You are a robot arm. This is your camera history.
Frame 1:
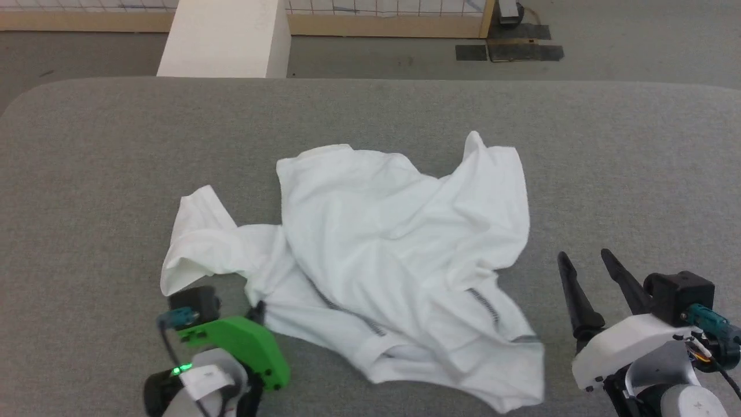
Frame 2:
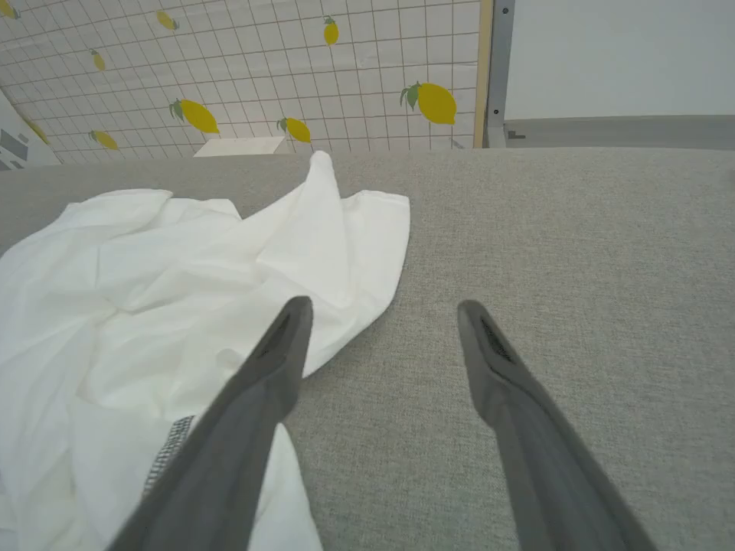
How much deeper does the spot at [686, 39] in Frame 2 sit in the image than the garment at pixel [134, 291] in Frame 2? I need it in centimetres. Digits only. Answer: 52.9
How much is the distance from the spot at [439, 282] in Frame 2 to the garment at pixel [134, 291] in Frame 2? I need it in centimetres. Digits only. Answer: 19.0
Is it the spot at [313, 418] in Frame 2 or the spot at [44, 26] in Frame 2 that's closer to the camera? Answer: spot at [313, 418] in Frame 2
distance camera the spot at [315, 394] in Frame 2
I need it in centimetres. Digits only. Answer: 19.0
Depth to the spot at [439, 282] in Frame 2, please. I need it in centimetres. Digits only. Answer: 23.3
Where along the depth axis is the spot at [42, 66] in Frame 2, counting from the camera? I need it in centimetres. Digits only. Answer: 91.9
